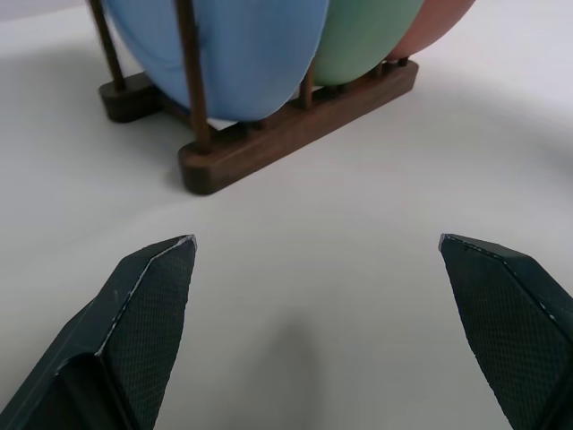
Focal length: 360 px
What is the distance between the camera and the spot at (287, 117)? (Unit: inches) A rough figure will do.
About 9 in.
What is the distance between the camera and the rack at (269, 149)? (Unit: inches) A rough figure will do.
About 8 in.
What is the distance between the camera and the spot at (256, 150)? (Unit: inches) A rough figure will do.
About 8 in.
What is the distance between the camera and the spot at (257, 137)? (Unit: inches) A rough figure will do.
About 8 in.
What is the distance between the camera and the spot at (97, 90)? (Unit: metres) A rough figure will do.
Looks like 0.28 m.
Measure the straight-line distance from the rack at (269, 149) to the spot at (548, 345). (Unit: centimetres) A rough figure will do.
About 18 cm, straight-line.
